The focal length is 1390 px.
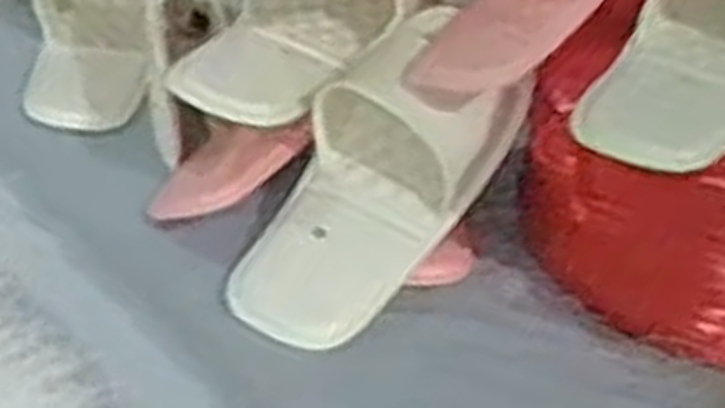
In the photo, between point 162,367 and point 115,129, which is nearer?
point 162,367

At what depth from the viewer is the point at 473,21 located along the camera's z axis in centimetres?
83.1

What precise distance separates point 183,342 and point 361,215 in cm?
13.6

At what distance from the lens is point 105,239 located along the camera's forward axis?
854 mm

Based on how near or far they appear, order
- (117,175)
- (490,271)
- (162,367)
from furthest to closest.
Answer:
1. (117,175)
2. (490,271)
3. (162,367)

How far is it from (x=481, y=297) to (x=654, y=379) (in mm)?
110

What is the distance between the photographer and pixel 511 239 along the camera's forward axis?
0.82 meters

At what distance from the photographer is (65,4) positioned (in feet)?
3.52

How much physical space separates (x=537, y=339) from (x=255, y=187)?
7.60 inches

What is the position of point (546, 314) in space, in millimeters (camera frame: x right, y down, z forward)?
(107, 64, 809)

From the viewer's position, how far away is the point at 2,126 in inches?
37.64

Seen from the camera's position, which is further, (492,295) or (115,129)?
(115,129)

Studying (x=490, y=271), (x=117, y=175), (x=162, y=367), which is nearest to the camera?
(x=162, y=367)

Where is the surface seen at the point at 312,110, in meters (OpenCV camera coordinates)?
(-0.030, -0.056, 0.844)

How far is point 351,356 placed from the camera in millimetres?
772

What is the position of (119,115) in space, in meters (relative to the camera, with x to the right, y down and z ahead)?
(-0.169, -0.061, 0.969)

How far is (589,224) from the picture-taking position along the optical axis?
79.1 cm

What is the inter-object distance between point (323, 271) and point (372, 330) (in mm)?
47

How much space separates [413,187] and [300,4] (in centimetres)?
16.3

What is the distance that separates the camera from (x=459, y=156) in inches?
32.21

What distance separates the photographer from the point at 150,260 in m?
0.83

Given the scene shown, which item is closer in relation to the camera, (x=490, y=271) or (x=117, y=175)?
(x=490, y=271)

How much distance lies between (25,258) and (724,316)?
403 mm
